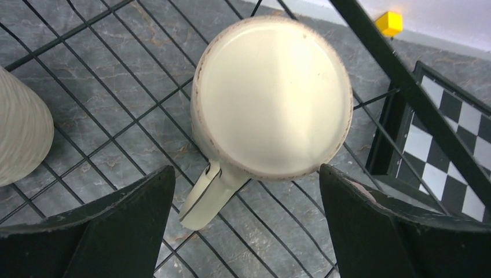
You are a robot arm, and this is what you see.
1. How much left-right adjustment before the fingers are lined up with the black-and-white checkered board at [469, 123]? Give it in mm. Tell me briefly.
It's 298 mm right.
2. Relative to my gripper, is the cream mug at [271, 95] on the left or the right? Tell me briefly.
It's right for the cream mug at [271, 95].
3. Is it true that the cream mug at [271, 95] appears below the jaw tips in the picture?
No.
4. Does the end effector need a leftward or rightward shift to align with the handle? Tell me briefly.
Left, that's it.
